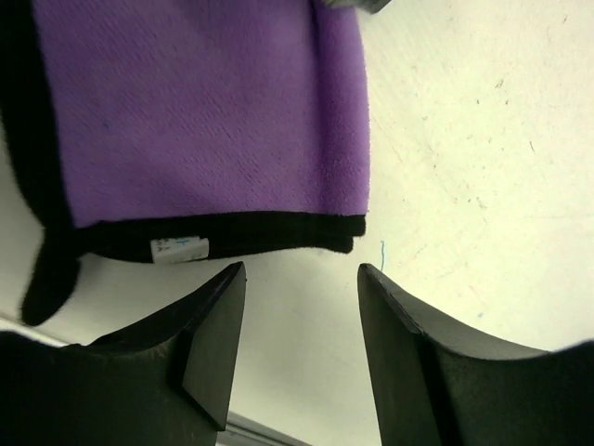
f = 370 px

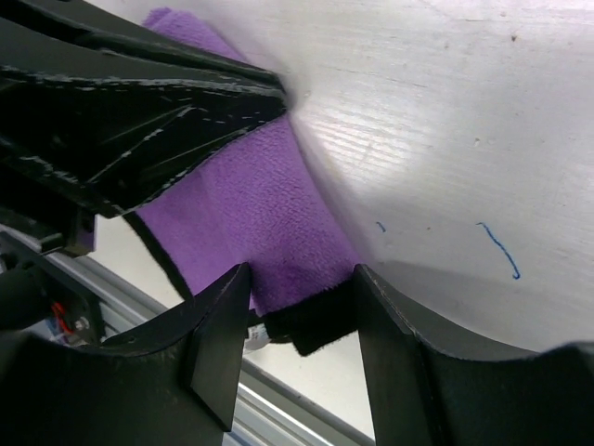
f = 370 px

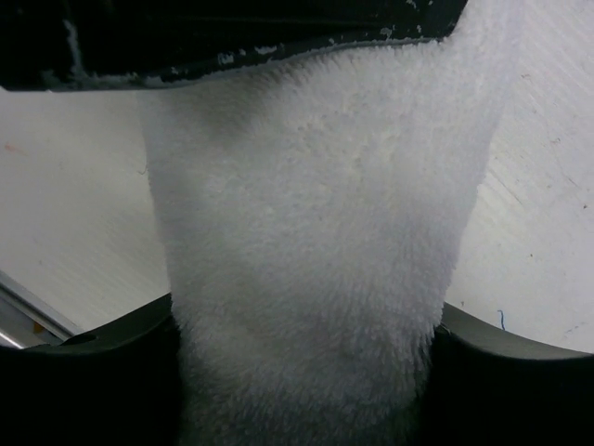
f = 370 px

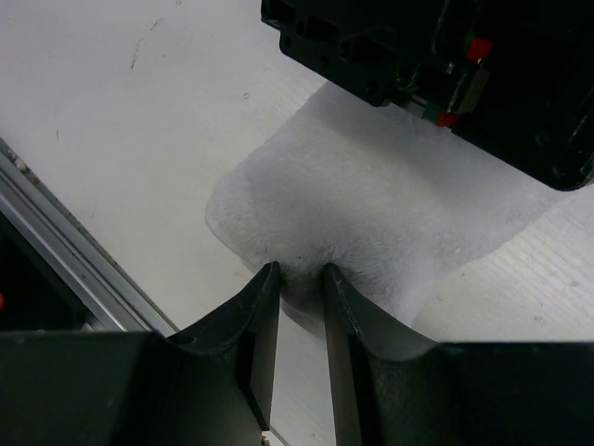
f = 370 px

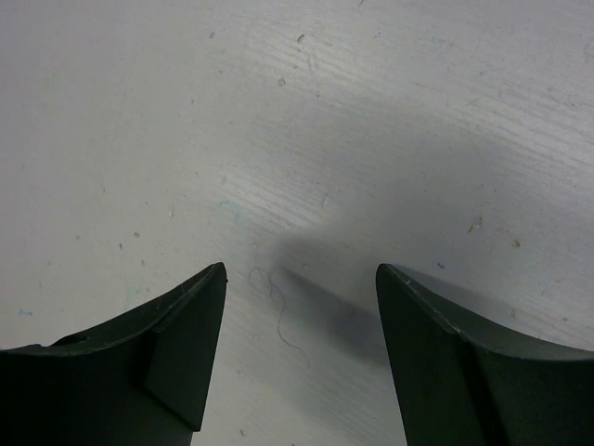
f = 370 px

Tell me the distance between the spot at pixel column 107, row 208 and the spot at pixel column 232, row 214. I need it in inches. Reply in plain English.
The distance is about 3.4 inches.
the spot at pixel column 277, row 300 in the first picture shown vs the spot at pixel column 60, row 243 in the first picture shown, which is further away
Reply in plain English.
The spot at pixel column 277, row 300 in the first picture shown is further.
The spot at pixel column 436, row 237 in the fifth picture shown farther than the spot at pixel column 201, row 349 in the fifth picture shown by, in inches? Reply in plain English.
It's 1.1 inches farther away.
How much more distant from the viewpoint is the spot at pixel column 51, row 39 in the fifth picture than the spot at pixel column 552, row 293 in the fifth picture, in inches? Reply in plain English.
The spot at pixel column 51, row 39 in the fifth picture is 2.9 inches farther back.
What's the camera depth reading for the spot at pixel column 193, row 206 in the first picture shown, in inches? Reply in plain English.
About 6.1 inches.
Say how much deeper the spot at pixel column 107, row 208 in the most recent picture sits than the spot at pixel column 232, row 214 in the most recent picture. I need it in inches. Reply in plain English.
Roughly 1.3 inches farther from the camera.
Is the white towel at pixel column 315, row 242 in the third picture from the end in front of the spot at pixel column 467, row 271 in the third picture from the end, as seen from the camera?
Yes
